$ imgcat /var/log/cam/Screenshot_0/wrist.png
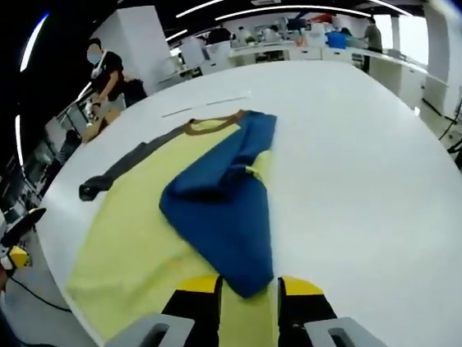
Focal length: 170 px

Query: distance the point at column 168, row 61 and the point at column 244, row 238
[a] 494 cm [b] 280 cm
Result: [b] 280 cm
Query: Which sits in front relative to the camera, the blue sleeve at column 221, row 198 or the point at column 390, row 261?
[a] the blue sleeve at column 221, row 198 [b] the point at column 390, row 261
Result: [b] the point at column 390, row 261
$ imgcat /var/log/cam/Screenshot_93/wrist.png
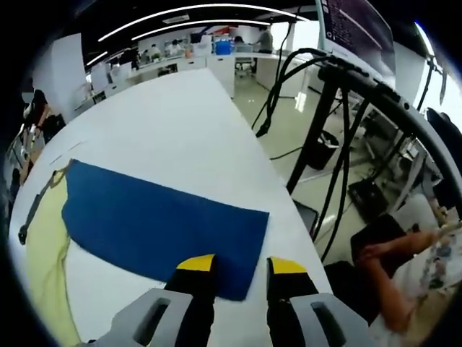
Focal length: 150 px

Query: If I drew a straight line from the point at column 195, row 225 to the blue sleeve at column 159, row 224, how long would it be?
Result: 4 cm
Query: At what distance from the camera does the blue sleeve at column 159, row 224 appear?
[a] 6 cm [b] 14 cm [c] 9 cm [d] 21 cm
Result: [b] 14 cm
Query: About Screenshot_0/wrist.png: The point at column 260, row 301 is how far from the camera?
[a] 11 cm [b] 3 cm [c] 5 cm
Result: [a] 11 cm
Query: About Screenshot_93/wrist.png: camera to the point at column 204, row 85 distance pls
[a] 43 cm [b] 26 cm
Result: [a] 43 cm
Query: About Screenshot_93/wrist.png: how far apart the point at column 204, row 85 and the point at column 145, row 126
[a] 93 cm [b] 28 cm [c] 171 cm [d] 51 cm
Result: [b] 28 cm
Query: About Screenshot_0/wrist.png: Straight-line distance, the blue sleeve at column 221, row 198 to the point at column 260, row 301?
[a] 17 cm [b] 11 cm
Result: [b] 11 cm
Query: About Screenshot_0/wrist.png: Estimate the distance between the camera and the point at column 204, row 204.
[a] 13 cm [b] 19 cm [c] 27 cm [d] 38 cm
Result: [b] 19 cm
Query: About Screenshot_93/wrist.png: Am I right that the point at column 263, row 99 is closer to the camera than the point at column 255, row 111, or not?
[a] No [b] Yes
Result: [a] No
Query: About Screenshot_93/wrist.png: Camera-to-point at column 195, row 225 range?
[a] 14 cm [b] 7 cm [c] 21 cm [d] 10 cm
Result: [a] 14 cm
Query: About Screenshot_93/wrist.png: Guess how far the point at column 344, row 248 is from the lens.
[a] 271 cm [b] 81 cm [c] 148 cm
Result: [b] 81 cm
